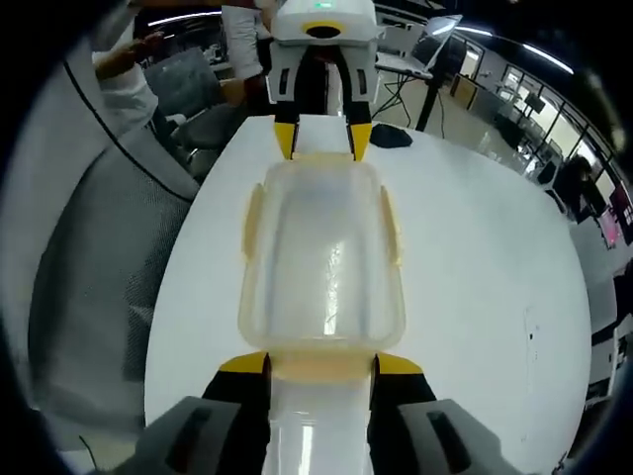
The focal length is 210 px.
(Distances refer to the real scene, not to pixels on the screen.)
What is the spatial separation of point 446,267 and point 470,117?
423.9 centimetres

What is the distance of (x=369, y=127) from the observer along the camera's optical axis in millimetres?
168

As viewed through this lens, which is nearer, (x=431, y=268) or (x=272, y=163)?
(x=431, y=268)

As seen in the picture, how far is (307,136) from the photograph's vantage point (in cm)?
37.7

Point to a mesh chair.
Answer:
(89,297)

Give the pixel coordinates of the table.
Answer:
(475, 257)

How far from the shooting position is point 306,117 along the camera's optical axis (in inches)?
16.57

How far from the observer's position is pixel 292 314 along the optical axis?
0.181 meters

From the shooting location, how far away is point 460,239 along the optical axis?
27.3 cm

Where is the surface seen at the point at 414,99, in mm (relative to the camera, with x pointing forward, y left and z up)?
(2176, -1414, 2219)

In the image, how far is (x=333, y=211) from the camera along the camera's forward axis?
23.3cm

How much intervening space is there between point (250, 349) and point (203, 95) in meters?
1.373

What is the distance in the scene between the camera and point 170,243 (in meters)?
0.271

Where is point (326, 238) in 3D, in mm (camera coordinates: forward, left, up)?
(222, -10, 14)

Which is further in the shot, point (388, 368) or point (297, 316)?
point (297, 316)

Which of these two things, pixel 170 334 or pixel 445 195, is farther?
pixel 445 195

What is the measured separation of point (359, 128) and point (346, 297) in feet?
0.531

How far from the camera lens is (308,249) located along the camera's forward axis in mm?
216

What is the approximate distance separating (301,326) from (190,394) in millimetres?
167
